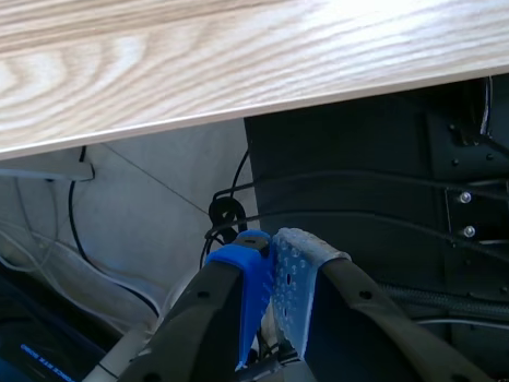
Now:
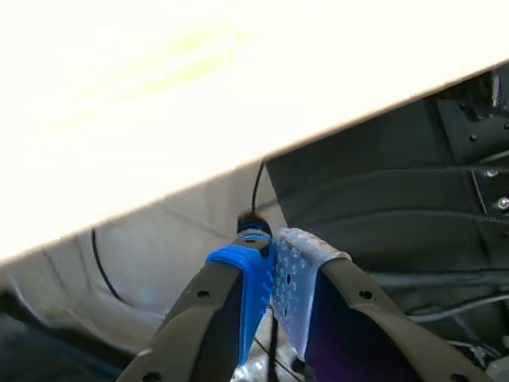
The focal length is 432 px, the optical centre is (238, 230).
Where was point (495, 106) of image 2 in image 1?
[482, 134]
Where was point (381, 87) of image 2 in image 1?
[357, 71]
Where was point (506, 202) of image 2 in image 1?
[471, 231]
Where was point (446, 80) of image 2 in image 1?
[422, 77]
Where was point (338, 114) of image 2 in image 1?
[309, 88]
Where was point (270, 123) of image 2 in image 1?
[240, 84]
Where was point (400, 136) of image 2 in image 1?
[385, 146]
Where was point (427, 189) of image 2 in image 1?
[401, 203]
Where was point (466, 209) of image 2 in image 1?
[434, 230]
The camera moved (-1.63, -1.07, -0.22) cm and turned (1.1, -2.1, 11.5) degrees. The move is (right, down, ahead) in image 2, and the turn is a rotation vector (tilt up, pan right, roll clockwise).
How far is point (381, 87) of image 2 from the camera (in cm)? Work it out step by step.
Same point in image 1: (357, 71)
Lens distortion: small
Corrected for the turn = (357, 71) rotated by (-1.1, 2.1, -11.5) degrees = (340, 57)
Parallax in x = 340 − 381 = -41 px
Pixels from centre = 340 − 238 = 102 px
Depth = (focal length × move right − pixels from centre × move ahead) ÷ parallax = (432 × (-1.63) − 102 × (-0.22)) ÷ (-41) = (-704.16 − (-22.44)) ÷ (-41) = -681.72 ÷ (-41) = 16.6 cm
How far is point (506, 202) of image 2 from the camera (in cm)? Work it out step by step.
Same point in image 1: (471, 231)
Lens distortion: small
Corrected for the turn = (471, 231) rotated by (-1.1, 2.1, -11.5) degrees = (488, 190)
Parallax in x = 488 − 506 = -18 px
Pixels from centre = 488 − 238 = 250 px
Depth = (focal length × move right − pixels from centre × move ahead) ÷ parallax = (432 × (-1.63) − 250 × (-0.22)) ÷ (-18) = (-704.16 − (-55)) ÷ (-18) = -649.16 ÷ (-18) = 36.1 cm
